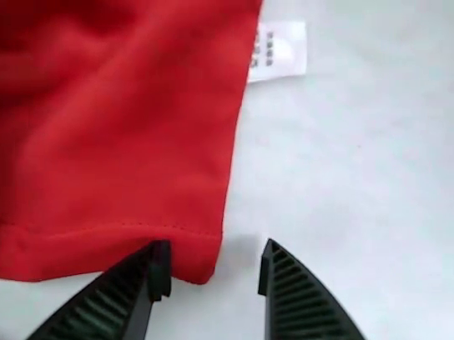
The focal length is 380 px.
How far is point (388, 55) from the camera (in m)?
0.106
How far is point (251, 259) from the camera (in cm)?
13.3
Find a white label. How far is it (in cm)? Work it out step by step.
Location: (276, 52)
Endpoints: (253, 52), (307, 52)
Apparent size = 307 - 253 = 54 px
Physical size ≈ 1.5 cm
Distance = focal length × physical size / apparent size = 380 × 1.5 / 54 = 10.6 cm
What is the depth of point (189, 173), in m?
0.119
